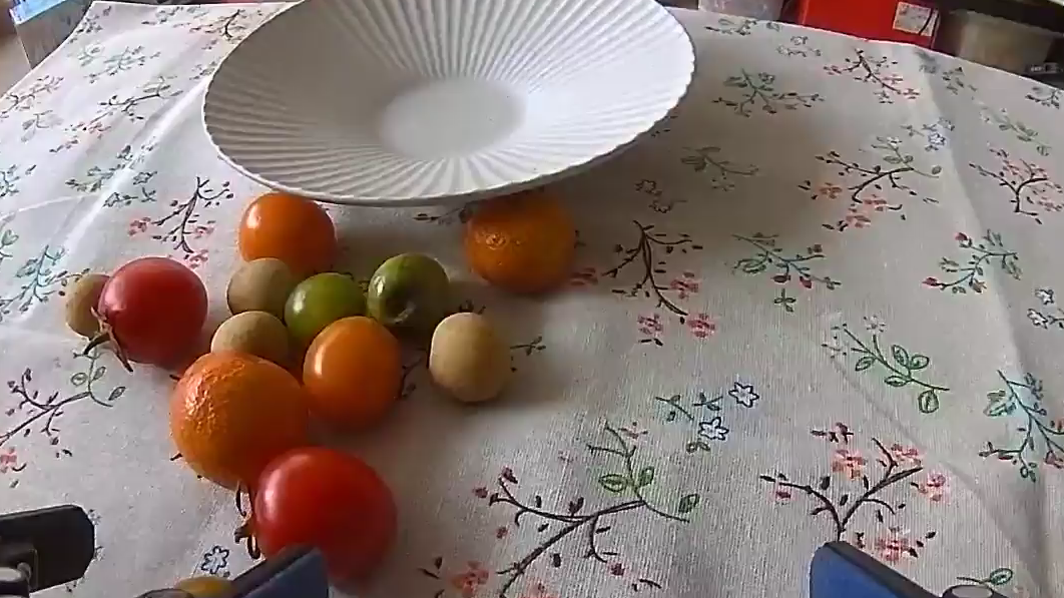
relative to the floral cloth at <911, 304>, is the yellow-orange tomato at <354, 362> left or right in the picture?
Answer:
Left.
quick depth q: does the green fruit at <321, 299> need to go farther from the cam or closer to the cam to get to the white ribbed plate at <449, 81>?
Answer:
Farther.
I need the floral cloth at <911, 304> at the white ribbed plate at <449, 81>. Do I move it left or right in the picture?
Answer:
Left.
